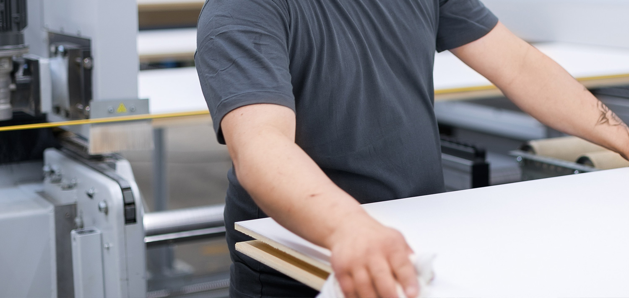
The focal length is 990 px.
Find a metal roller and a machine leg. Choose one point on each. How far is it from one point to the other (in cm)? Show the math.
Metal roller: at (183, 225), depth ≈ 227.4 cm
Machine leg: at (161, 204), depth ≈ 324.9 cm
Offset in the image plane ≈ 20.3 cm
Depth offset = 324.9 - 227.4 = 97.5 cm
Straight-line distance = √(offset in the image plane² + depth offset²) = √(20.3² + 97.5²) = 99.6 cm
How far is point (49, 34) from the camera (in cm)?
192.3
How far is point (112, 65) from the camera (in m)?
1.821
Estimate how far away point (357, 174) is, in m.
1.588
